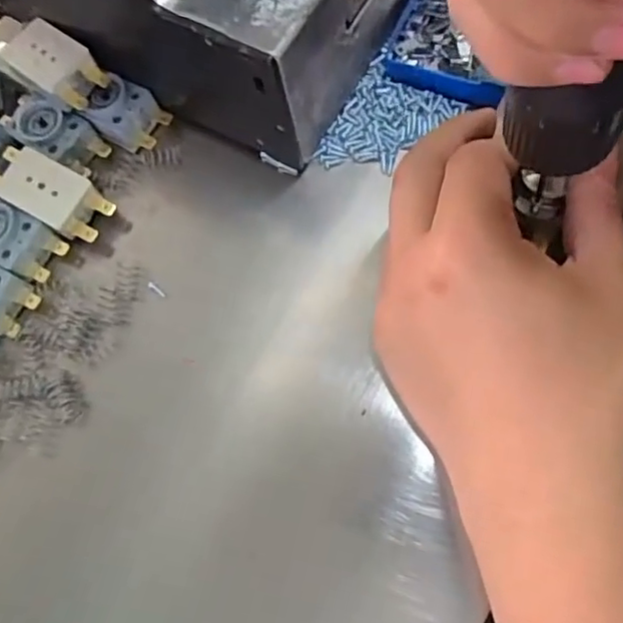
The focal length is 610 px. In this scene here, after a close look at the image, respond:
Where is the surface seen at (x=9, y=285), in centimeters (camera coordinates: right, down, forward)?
(-13.5, -1.2, 27.9)

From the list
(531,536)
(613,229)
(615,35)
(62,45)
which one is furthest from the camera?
(62,45)

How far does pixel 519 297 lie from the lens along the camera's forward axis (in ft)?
0.609

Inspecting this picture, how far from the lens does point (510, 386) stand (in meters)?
0.184

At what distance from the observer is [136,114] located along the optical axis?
0.972 ft

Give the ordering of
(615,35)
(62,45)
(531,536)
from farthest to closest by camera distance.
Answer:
(62,45), (531,536), (615,35)

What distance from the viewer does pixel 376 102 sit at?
293mm

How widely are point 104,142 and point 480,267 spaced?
0.675 feet

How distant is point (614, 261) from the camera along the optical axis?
0.659ft

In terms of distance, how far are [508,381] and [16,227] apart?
0.225m

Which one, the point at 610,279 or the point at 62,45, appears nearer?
the point at 610,279

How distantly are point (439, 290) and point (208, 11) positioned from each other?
13.5cm

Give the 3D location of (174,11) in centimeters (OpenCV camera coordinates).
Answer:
(-5.1, -11.1, 22.9)

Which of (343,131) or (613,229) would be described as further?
(343,131)

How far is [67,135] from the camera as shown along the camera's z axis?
0.294 metres

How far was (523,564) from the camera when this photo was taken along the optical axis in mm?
188

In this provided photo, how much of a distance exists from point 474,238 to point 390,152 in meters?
0.113

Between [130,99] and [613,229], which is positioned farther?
[130,99]

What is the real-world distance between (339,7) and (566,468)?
18.9 centimetres

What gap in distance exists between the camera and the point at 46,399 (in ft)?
0.884

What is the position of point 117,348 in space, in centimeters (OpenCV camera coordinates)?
(-8.7, 1.6, 28.0)

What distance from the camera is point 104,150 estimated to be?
0.303 m
